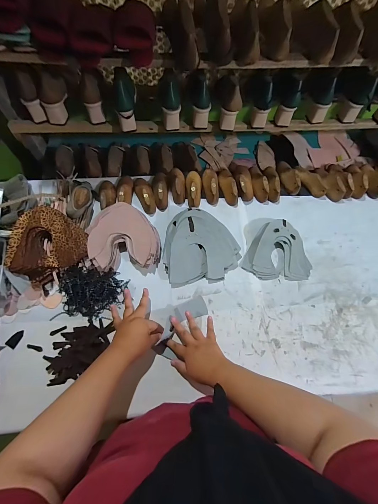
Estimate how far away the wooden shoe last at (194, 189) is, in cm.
77.2
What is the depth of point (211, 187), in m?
0.755
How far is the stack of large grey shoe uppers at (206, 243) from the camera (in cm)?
68.1
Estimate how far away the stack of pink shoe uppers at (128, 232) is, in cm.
68.2
